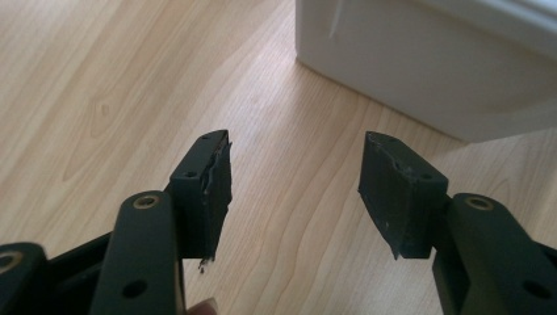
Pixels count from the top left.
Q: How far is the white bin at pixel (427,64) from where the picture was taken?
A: About 14.3 cm from the camera.
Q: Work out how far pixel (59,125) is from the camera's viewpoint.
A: Roughly 21.8 cm.
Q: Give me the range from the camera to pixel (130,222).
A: Estimated at 6.7 cm.
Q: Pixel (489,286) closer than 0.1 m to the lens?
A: yes
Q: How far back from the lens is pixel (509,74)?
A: 12.2 cm or so.
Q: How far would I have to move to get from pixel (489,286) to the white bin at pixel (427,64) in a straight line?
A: Looks like 12.2 cm.
